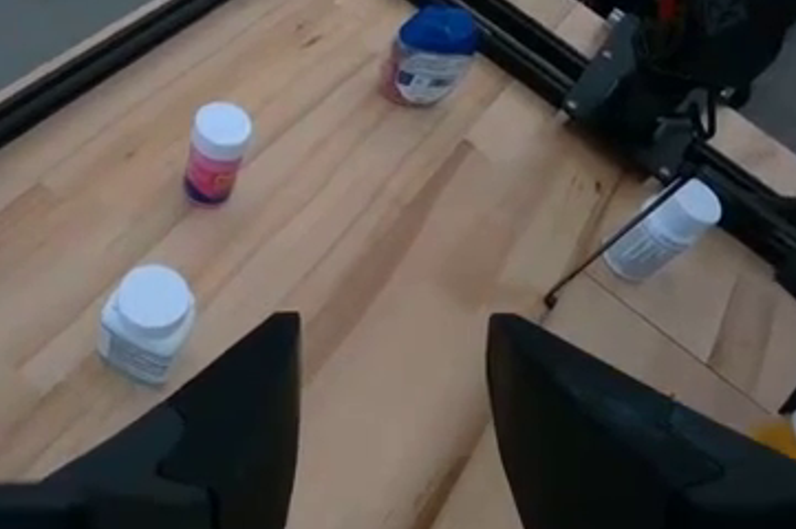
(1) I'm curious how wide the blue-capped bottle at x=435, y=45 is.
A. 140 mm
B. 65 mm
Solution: B
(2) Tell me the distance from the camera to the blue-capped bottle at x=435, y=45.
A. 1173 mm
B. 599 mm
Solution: B
